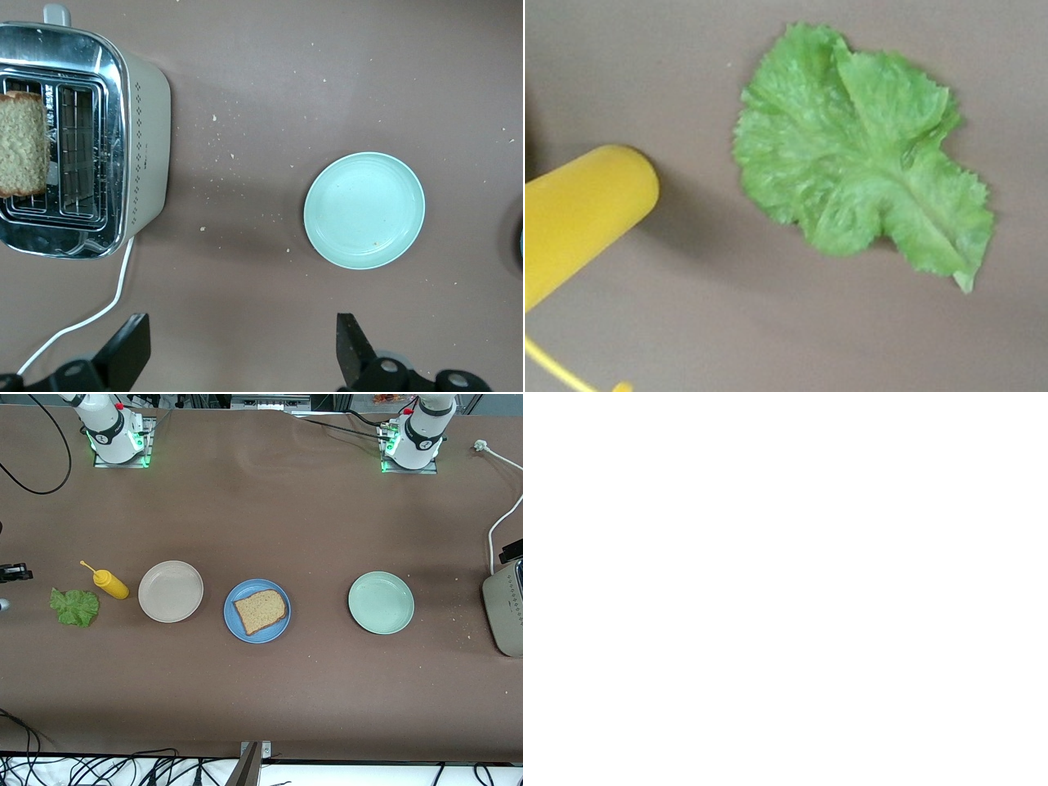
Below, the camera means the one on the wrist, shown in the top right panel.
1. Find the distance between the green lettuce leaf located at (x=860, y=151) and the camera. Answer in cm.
31.8
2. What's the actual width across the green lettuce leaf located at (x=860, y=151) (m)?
0.141
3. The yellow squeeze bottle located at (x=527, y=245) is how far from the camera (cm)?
24.4
